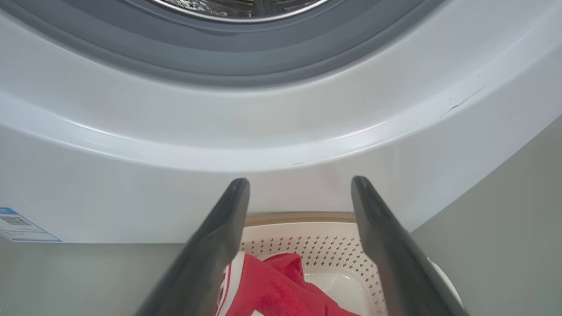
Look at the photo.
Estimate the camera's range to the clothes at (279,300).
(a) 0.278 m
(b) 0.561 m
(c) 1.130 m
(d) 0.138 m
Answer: a
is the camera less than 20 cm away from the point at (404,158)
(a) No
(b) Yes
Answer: a
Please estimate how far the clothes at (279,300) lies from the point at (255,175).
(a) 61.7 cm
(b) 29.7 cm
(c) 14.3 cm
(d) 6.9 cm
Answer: c
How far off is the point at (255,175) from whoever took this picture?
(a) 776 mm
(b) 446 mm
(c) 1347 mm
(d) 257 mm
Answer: d
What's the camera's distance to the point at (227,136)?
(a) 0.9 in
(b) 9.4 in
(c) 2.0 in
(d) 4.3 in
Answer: b
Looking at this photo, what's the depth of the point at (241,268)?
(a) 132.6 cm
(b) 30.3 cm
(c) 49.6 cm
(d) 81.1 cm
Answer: b
